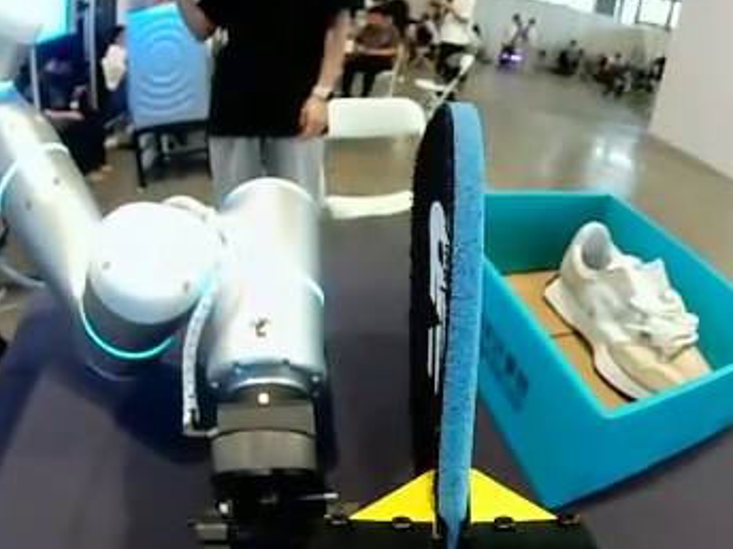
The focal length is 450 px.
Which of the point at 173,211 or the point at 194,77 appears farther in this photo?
the point at 194,77

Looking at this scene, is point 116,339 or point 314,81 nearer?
point 116,339

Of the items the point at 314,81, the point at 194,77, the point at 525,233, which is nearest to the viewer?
the point at 525,233

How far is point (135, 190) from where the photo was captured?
302.1 cm

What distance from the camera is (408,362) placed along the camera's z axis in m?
0.504

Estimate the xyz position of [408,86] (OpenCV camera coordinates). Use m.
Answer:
(0.414, -2.236, 4.974)

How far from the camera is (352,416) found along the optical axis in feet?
1.440

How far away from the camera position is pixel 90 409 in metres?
0.432

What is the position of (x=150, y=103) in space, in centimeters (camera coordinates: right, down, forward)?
(-154.6, -118.4, 270.4)

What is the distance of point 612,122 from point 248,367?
20.682 ft

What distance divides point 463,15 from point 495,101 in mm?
1292

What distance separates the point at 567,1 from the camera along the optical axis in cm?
591.9

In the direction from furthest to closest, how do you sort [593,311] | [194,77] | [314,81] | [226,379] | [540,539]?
[194,77], [314,81], [593,311], [226,379], [540,539]

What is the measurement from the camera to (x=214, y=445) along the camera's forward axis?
24.9 cm

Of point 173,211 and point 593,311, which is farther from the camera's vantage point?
point 593,311

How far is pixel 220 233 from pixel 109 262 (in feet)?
0.322

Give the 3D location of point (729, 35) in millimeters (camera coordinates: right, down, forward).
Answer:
(4250, -3185, 3600)

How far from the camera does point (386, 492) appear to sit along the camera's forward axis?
0.363 m

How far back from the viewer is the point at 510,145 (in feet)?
13.311

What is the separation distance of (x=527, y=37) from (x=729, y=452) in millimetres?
7415

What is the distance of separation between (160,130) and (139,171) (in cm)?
37.4

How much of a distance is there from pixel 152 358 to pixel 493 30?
737.5 centimetres

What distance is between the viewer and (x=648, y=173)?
3.838 m
